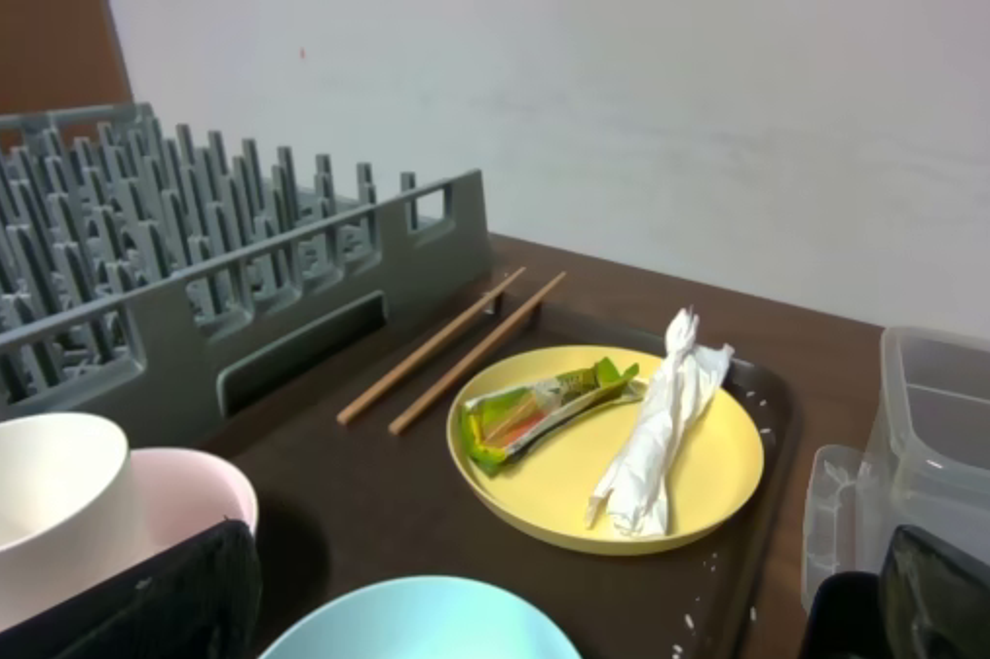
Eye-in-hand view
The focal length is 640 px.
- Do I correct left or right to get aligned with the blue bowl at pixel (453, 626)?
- Compared with the jaws, the blue bowl at pixel (453, 626) is off to the left.
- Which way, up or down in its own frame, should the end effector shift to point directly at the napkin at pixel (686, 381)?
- In the gripper's frame, pointing straight at the napkin at pixel (686, 381) requires the gripper to move down.
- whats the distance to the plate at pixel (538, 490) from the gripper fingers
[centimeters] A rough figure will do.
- The plate at pixel (538, 490) lies roughly 26 centimetres from the fingertips.
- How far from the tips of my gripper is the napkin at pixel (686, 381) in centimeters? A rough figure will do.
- Distance from the fingertips to the napkin at pixel (686, 381): 32 centimetres.
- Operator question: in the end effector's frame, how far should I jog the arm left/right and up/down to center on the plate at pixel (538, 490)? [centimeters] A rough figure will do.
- To line the gripper up with the plate at pixel (538, 490) in its own frame, it should move 1 centimetre left and 14 centimetres down.
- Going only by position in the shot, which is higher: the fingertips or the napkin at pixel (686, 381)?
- The napkin at pixel (686, 381) is higher in the shot.
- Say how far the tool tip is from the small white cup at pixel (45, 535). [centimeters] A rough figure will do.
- The distance from the fingertips to the small white cup at pixel (45, 535) is 19 centimetres.
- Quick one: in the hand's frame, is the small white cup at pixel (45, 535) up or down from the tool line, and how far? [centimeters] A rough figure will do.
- The up/down move of the end effector in its own frame that lines it up with the small white cup at pixel (45, 535) is 6 centimetres down.
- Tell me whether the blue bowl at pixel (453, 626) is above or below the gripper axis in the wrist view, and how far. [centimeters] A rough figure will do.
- In the gripper frame, the vertical correction needed to align with the blue bowl at pixel (453, 626) is 12 centimetres down.
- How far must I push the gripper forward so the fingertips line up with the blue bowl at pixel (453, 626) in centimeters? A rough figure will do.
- The approach depth from the fingertips to the blue bowl at pixel (453, 626) is about 10 centimetres.
